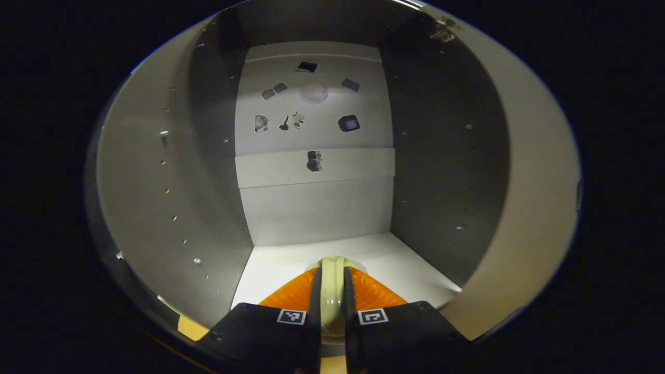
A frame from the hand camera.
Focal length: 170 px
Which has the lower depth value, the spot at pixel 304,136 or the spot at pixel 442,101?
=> spot at pixel 442,101
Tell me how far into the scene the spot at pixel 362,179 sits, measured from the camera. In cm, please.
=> 37.6
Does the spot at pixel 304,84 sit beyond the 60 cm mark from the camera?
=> no
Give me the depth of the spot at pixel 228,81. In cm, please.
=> 21.0
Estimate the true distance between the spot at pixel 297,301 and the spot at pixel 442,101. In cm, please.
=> 32.4
